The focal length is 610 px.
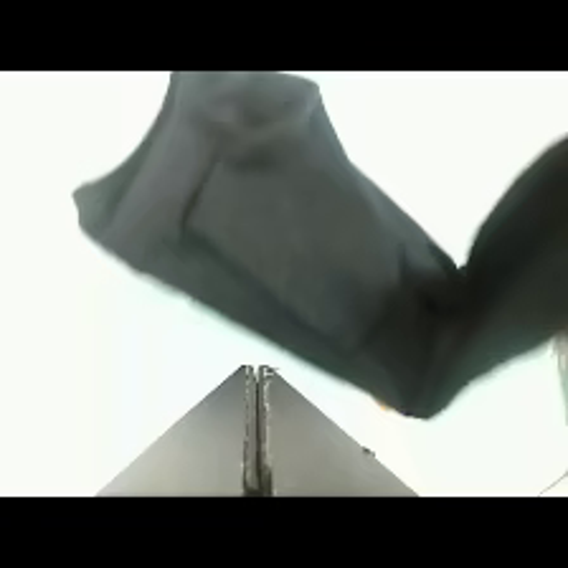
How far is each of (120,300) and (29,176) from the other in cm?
8.7

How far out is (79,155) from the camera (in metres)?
0.348

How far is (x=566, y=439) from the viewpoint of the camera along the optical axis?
72.6 cm

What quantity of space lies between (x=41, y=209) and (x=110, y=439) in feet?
0.457

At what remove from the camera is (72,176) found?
13.59 inches

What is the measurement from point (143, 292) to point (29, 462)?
11.5cm

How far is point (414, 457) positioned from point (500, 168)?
0.307 metres

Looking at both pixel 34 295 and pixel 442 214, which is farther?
pixel 442 214

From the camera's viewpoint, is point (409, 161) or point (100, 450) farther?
point (409, 161)

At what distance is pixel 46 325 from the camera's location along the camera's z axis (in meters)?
0.338

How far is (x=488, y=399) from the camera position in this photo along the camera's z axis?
628mm

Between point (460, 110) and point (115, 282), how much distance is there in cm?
38.5

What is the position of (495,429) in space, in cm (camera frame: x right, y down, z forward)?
(24.2, 14.3, 63.9)

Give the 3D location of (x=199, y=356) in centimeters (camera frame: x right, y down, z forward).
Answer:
(-4.3, 4.1, 40.1)

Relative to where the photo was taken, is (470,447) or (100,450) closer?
(100,450)

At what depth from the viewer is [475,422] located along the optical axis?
2.010ft

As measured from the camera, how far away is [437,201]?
0.559 meters

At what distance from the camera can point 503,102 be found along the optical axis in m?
0.611

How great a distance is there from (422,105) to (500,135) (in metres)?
0.127

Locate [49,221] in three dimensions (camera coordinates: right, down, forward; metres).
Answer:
(-0.119, -0.040, 0.338)

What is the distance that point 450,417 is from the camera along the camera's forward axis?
22.97 inches
